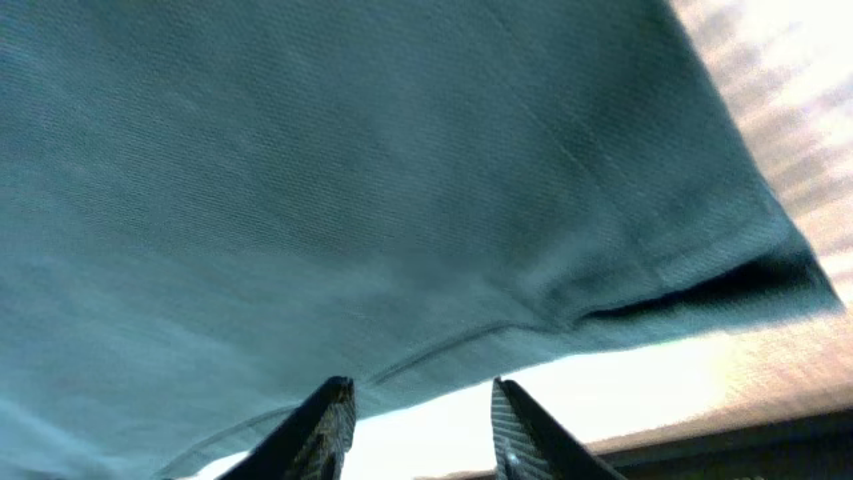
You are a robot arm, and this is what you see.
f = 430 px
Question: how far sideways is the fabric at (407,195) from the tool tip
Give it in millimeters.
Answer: left: 3 millimeters

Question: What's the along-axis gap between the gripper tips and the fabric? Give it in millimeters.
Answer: 14 millimeters

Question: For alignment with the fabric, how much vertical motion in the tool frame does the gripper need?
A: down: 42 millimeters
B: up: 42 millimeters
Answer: B

